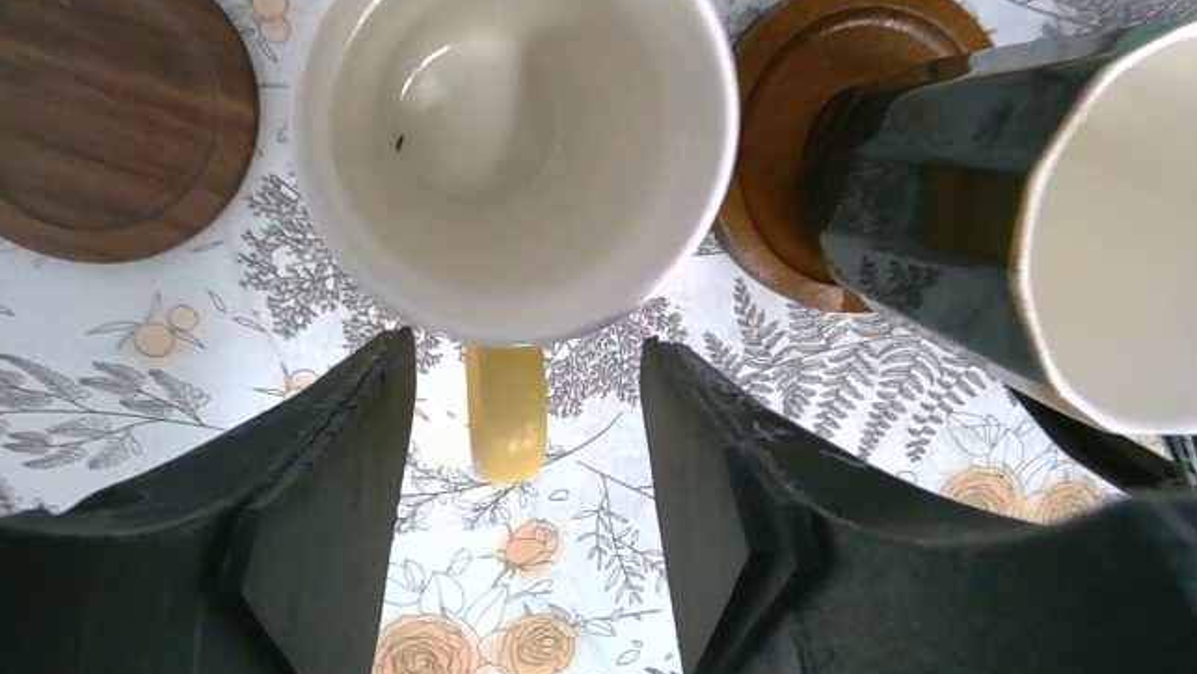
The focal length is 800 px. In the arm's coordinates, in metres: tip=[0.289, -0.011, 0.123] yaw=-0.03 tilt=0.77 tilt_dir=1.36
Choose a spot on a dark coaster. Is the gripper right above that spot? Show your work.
Dark coaster: at (84, 77)
Going straight down, the gripper lands at: (528, 358)
Gap right in the image ≈ -0.109 m
Gap up in the image ≈ 0.059 m
Image right, in the arm's axes = (cos(yaw), sin(yaw)) = (cos(-0.03), sin(-0.03)) = (1.000, -0.030)
Image up, in the arm's axes = (-sin(yaw), cos(yaw)) = (0.030, 1.000)
Move = gap right × image right + gap up × image up = -0.109 × (1.000, -0.030) + 0.059 × (0.030, 1.000) = (-0.107, 0.062) m
Target = tip + move = (0.289, -0.011) + (-0.107, 0.062) = (0.182, 0.051) m
Length of the move = √((-0.107)² + 0.062²) = 0.124 m
Lined up (within 0.02 m)? 0.124 ≥ 0.02, so no
